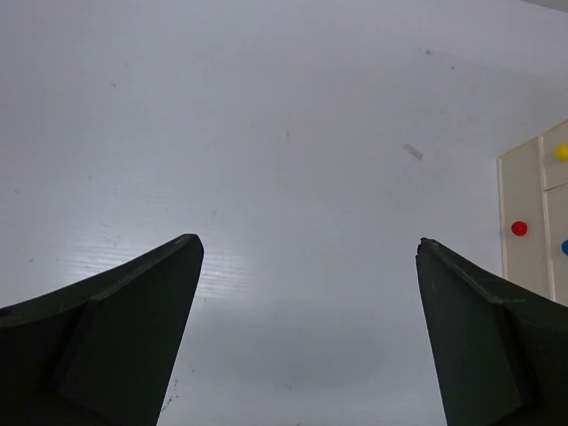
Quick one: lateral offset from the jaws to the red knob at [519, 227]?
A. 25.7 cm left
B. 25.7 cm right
B
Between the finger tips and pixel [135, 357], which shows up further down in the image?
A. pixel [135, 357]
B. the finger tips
A
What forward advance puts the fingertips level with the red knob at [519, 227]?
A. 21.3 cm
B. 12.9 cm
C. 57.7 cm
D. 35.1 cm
A
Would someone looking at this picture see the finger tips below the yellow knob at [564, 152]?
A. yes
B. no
A
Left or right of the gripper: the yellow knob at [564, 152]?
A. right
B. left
A
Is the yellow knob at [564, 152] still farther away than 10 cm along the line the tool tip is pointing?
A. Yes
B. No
A
